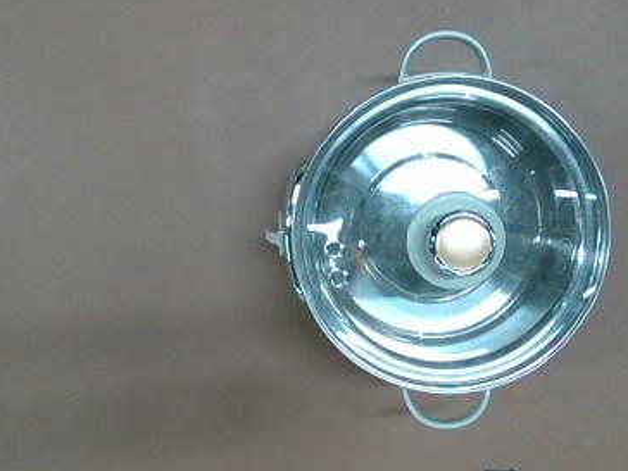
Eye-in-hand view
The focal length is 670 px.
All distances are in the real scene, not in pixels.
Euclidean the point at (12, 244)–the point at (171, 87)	21.7 centimeters
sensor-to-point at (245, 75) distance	63.3 centimeters
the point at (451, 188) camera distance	59.5 centimeters
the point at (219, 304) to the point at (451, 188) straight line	24.5 centimeters
